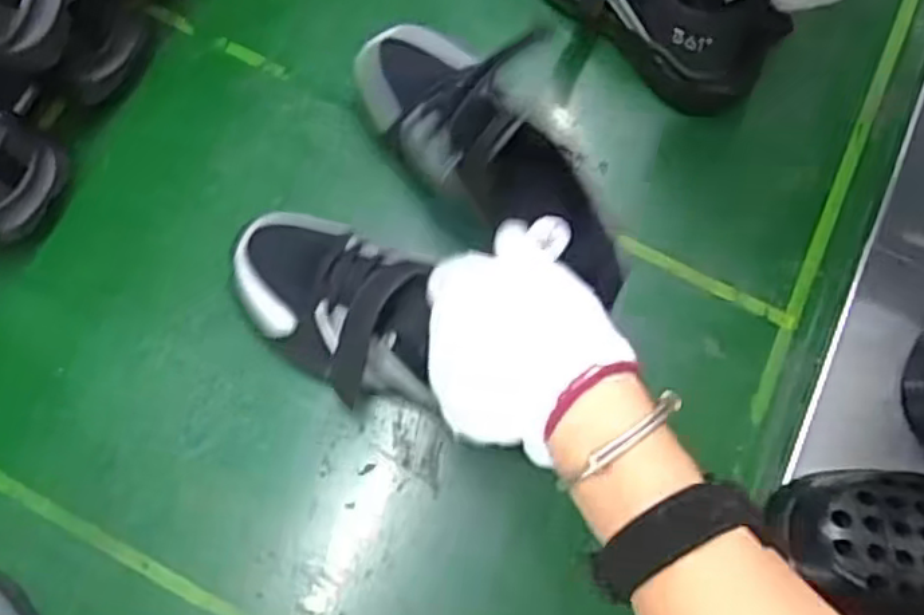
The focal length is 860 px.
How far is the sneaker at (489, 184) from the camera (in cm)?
56.4
